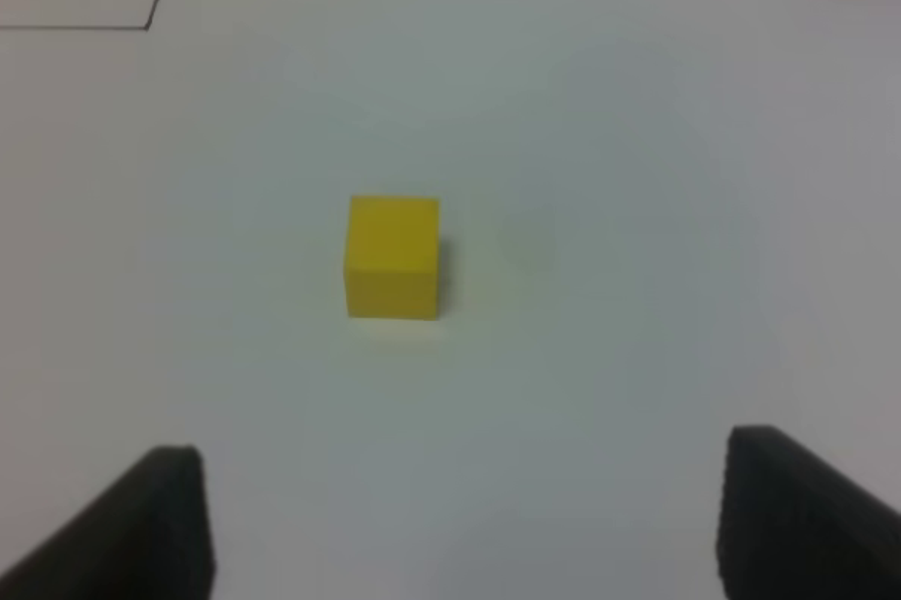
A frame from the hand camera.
the yellow cube at x=391, y=252 from gripper fingertips (millimeters): 266
